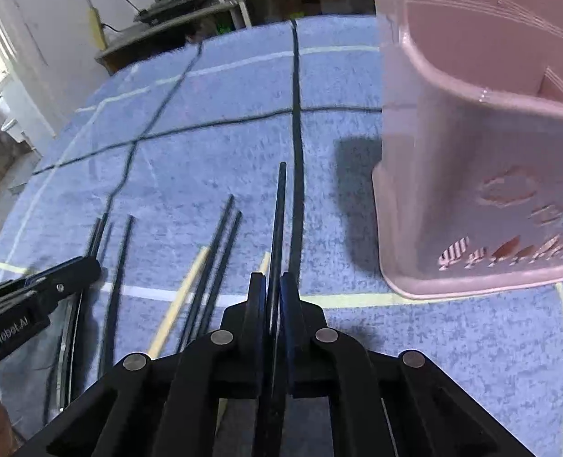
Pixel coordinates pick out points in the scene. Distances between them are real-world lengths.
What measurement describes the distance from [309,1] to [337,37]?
1109mm

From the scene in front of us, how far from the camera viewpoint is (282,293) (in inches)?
4.21

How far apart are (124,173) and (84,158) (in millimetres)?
104

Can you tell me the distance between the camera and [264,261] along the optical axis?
15.6 cm

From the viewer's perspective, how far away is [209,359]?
0.222ft

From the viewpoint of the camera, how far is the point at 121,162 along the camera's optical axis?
24.4cm

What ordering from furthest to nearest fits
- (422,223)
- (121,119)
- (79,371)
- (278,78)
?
(121,119)
(278,78)
(79,371)
(422,223)

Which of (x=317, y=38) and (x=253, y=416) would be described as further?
(x=317, y=38)

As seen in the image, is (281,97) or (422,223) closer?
(422,223)

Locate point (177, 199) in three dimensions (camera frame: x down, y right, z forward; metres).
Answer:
(-0.021, -0.076, 0.197)

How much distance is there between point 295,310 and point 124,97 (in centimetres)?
42.2

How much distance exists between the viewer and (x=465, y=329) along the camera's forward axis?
0.110 m

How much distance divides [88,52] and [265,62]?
118.5 cm

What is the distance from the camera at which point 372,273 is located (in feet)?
0.457

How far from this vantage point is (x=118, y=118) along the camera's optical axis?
308mm

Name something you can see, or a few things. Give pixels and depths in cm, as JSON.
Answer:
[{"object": "black chopstick", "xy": [278, 225], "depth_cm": 16.7}, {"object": "pink basket", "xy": [476, 189], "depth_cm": 6.8}]

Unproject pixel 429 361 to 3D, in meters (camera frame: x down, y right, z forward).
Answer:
(0.039, 0.043, 0.066)

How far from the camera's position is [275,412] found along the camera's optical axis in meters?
0.109
